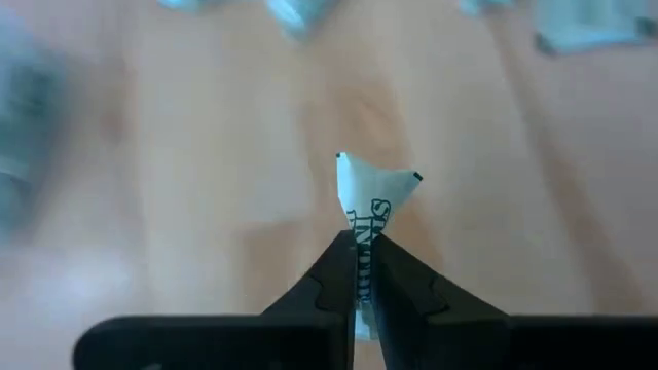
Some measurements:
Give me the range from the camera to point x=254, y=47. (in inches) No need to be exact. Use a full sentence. The camera sees point x=254, y=47 at a depth of 6in.
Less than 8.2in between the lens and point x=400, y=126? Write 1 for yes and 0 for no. 1
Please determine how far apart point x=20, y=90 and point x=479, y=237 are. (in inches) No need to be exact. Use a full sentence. Between point x=20, y=90 and point x=479, y=237, the distance is 10in.
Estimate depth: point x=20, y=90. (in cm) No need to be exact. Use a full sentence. Point x=20, y=90 sits 18cm from the camera.
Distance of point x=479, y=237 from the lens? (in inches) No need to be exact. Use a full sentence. The range from the camera to point x=479, y=237 is 5in.
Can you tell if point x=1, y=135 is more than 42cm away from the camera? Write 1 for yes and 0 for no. 0
